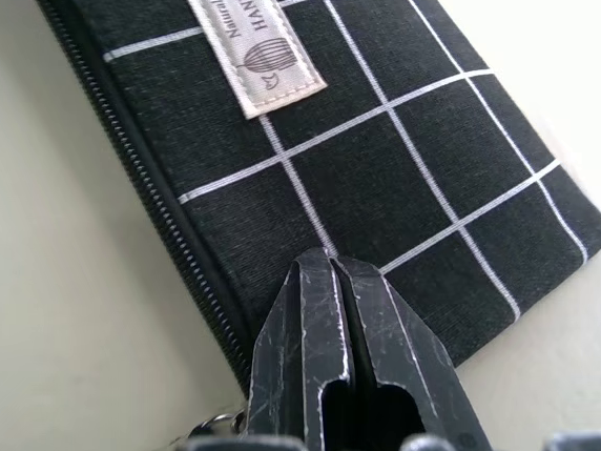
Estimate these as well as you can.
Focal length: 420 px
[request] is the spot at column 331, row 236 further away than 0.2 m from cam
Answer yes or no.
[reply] No
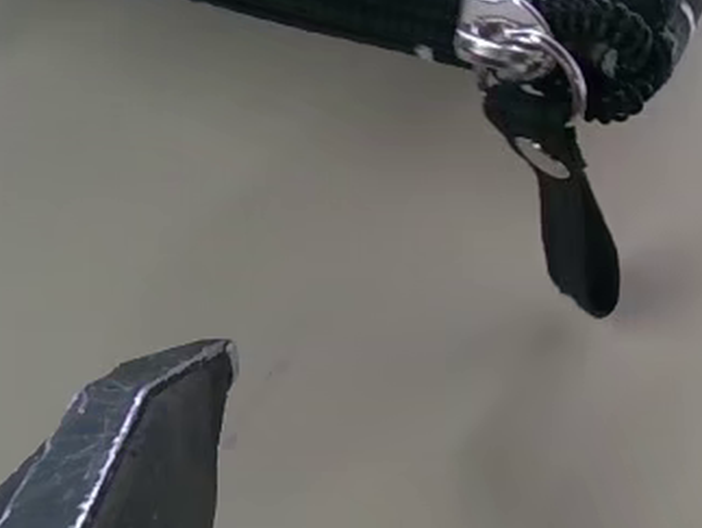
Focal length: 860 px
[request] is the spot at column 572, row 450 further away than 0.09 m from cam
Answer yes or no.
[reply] Yes
